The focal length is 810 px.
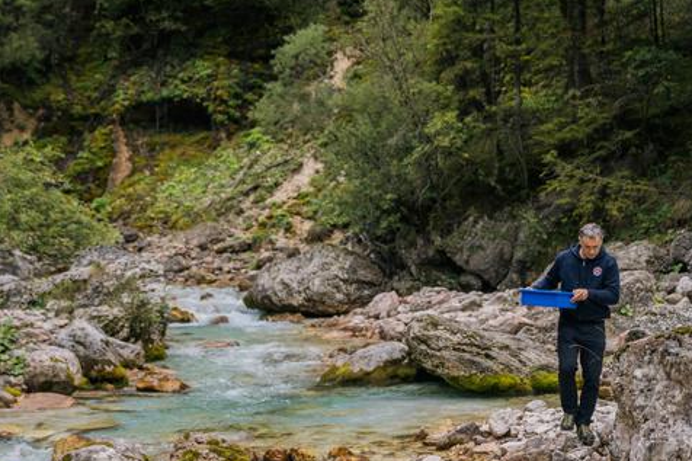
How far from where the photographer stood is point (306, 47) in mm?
30672

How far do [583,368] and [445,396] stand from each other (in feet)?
13.3

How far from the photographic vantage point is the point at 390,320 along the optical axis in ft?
52.3

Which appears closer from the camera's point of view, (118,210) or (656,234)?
(656,234)

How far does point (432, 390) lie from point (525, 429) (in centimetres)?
337

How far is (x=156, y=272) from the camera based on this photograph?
1972 cm

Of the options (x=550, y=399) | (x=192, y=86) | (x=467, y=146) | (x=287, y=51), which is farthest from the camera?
(x=192, y=86)

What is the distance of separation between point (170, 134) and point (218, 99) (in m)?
3.09

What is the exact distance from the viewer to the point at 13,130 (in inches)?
1509

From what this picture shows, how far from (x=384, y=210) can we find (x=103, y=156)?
2028 centimetres

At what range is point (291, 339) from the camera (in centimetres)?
1607

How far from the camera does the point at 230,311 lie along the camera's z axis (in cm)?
1998

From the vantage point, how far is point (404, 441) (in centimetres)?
830

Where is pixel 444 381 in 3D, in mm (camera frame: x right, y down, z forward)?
(1381, 2128, 11302)

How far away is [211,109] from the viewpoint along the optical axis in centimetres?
3653

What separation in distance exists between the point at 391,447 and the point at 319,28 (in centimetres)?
2596

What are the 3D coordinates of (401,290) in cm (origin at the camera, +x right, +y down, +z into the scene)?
(139, 148, 2005)

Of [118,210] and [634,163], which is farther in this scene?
[118,210]

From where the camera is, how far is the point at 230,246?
27.5 metres

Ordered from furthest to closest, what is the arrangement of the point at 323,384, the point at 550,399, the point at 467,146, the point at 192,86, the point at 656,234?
the point at 192,86 → the point at 467,146 → the point at 656,234 → the point at 323,384 → the point at 550,399

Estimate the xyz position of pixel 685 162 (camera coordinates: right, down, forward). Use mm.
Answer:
(7371, -1488, 17224)

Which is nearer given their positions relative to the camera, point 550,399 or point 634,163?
point 550,399

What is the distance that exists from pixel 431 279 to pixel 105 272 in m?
7.76
